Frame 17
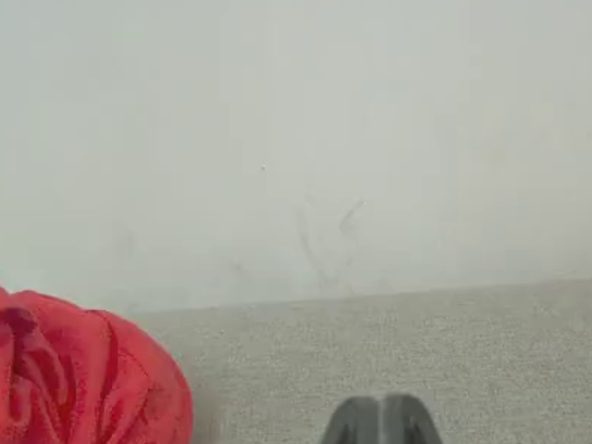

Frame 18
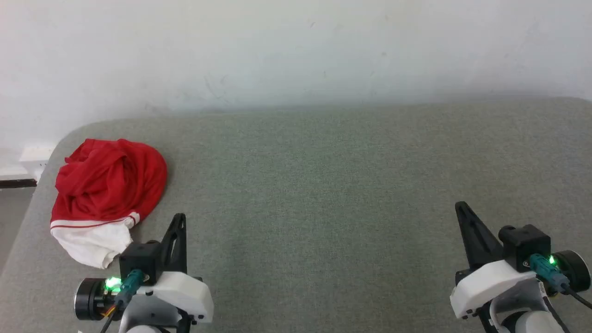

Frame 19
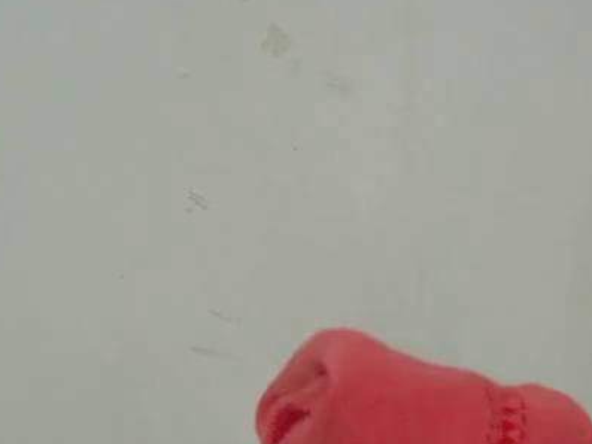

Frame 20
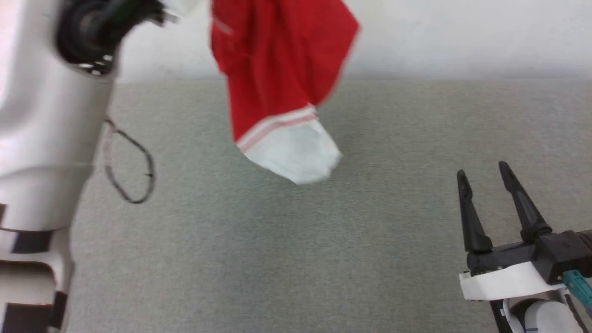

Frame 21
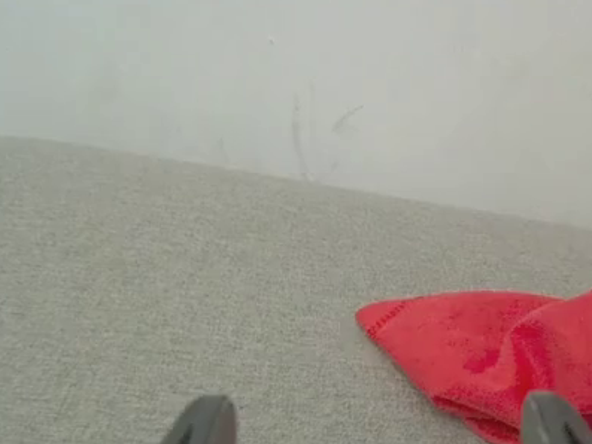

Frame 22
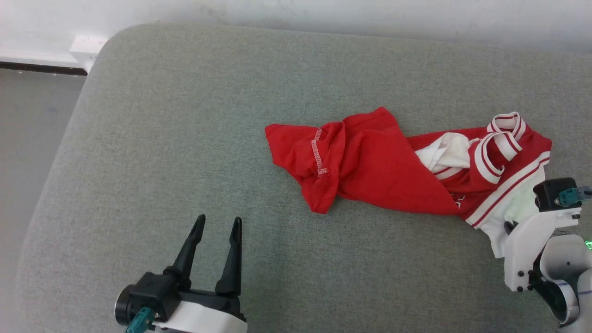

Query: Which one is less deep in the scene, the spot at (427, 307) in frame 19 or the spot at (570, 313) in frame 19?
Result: Looking at the spot at (427, 307) in frame 19 and the spot at (570, 313) in frame 19, the camera sits closer to the spot at (427, 307) in frame 19.
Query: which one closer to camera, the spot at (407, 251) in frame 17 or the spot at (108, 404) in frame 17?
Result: Of the spot at (108, 404) in frame 17 and the spot at (407, 251) in frame 17, the one nearer the lens is the spot at (108, 404) in frame 17.
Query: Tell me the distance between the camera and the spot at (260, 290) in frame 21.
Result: The distance from the camera to the spot at (260, 290) in frame 21 is 309 mm.
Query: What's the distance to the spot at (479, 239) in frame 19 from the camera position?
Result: The camera depth at the spot at (479, 239) in frame 19 is 542 mm.
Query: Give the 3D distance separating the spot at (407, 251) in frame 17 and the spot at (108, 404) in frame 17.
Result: The distance of the spot at (407, 251) in frame 17 from the spot at (108, 404) in frame 17 is about 348 mm.
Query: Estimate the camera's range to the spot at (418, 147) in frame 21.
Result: The spot at (418, 147) in frame 21 has a depth from the camera of 582 mm.
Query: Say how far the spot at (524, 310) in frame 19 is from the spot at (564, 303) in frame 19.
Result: The Euclidean distance from the spot at (524, 310) in frame 19 to the spot at (564, 303) in frame 19 measures 50 mm.
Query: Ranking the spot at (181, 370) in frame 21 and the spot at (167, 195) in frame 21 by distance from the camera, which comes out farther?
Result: When the spot at (181, 370) in frame 21 and the spot at (167, 195) in frame 21 are compared by camera distance, the farther is the spot at (167, 195) in frame 21.
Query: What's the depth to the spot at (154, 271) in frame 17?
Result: From where the picture was taken, the spot at (154, 271) in frame 17 is about 619 mm away.
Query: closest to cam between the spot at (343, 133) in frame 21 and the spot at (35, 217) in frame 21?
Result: Between the spot at (343, 133) in frame 21 and the spot at (35, 217) in frame 21, the one that comes first in depth is the spot at (35, 217) in frame 21.
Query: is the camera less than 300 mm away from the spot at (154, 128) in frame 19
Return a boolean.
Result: false
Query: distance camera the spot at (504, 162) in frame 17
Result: The estimated depth of the spot at (504, 162) in frame 17 from the camera is 555 mm.
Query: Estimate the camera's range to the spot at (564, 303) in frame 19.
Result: The spot at (564, 303) in frame 19 is at a depth of 606 mm.
